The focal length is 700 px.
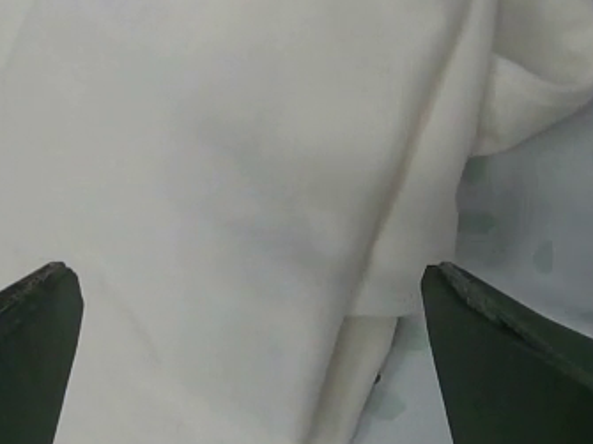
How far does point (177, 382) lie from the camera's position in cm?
22.7

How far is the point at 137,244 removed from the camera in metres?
0.226

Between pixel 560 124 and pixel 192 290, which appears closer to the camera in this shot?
pixel 560 124

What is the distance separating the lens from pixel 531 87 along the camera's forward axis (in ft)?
0.538

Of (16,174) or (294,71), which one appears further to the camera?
(16,174)

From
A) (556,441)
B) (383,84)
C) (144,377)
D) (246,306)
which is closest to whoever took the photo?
(556,441)

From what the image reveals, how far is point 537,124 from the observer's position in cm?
17.2

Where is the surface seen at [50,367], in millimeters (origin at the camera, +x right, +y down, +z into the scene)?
(-45, 27, 126)

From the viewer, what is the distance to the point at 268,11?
0.186 meters

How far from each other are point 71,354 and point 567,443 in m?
0.096

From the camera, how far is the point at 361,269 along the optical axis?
0.622 feet

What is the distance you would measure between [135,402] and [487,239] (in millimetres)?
130

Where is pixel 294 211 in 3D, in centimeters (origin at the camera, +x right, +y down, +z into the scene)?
(-0.1, -0.3, 18.9)

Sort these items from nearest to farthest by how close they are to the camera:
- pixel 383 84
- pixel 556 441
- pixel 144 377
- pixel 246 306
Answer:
pixel 556 441 → pixel 383 84 → pixel 246 306 → pixel 144 377

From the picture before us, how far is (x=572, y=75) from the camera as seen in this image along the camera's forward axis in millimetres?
164

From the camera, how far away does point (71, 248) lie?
24.5 cm

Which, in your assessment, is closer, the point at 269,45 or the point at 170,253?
the point at 269,45

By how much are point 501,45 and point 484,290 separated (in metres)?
0.072

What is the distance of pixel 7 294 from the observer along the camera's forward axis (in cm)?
11.8

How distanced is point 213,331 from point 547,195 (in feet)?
0.341

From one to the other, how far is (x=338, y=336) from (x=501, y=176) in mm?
63

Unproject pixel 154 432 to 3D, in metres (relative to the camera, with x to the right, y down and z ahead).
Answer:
(-0.048, 0.071, 0.237)

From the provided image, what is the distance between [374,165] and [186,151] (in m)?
0.059
